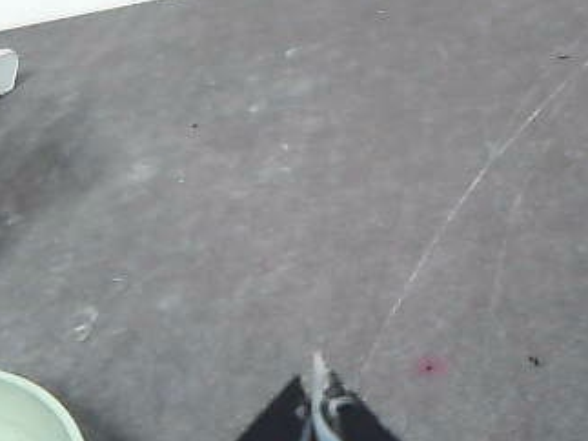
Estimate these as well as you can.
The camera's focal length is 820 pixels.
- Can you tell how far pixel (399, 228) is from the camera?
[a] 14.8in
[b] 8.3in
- a
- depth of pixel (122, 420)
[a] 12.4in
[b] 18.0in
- a
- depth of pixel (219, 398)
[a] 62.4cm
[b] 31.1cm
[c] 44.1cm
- b
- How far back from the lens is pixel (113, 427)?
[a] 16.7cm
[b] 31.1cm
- b
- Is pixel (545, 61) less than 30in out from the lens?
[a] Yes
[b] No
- a
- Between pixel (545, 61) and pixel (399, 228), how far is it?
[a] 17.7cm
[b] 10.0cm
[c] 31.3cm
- a
